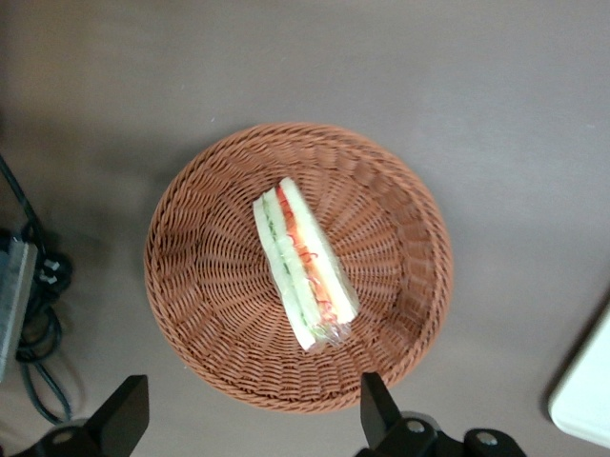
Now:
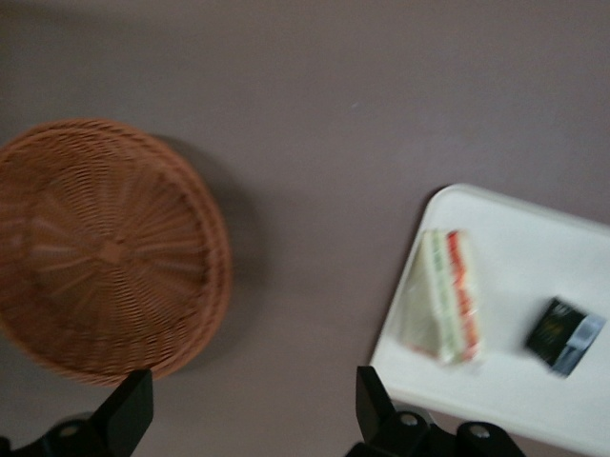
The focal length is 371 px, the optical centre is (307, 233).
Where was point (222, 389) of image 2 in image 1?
hidden
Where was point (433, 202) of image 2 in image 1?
out of view
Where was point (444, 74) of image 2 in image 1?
out of view
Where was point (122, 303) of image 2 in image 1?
hidden
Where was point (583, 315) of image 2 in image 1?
out of view
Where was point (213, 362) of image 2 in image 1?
hidden
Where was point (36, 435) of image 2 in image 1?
[177, 445]
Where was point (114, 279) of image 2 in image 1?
hidden
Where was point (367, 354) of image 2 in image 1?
[547, 388]
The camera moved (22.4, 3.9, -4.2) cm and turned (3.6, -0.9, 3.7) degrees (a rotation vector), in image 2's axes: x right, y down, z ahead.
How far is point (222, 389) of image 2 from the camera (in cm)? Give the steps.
Same point in image 1: hidden, so can't triangulate
Depth by eye ≈ 46.9 cm
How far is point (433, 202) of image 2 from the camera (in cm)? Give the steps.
Same point in image 1: out of view, so can't triangulate
Depth by eye ≈ 41.2 cm
